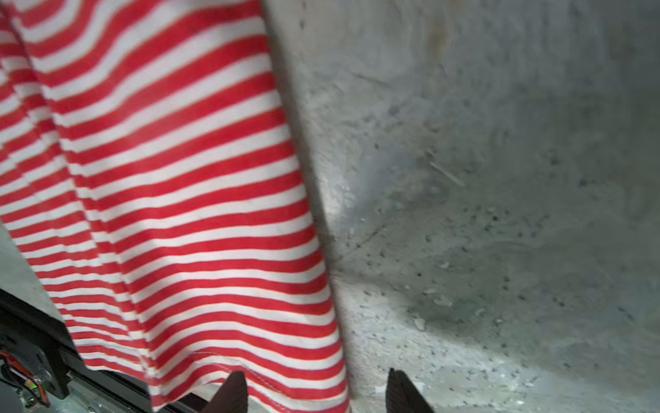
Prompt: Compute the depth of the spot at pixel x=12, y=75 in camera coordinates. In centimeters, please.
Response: Approx. 11.1 centimeters

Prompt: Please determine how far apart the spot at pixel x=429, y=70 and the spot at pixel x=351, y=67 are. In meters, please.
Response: Approx. 0.021 meters

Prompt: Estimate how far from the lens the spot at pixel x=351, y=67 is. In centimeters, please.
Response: Approx. 8.5 centimeters

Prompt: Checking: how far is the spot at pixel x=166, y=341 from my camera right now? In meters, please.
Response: Approx. 0.137 meters

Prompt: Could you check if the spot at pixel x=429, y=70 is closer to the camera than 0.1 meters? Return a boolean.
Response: True

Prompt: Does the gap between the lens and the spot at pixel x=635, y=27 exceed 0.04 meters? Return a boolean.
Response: True

